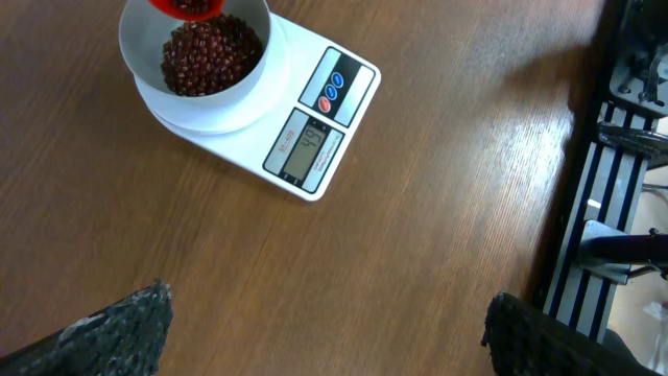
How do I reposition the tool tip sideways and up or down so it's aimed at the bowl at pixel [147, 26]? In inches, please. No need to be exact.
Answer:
6 to the left, 3 up
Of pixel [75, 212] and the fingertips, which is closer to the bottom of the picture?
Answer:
the fingertips
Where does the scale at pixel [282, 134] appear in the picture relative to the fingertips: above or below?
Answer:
above
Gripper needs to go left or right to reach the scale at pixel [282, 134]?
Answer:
left
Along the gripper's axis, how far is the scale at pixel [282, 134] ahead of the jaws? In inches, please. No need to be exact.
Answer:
9
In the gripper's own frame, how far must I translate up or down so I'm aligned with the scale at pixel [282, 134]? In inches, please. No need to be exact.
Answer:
1 down
